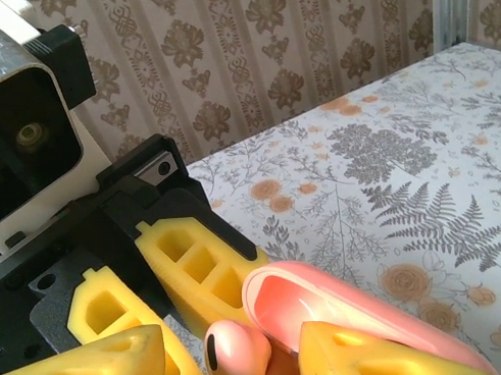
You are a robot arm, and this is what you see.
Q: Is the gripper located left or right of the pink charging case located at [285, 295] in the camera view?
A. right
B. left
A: B. left
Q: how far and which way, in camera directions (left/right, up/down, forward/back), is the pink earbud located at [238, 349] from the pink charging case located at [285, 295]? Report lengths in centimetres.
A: left: 1.2 centimeters, down: 1.0 centimeters, back: 0.9 centimeters
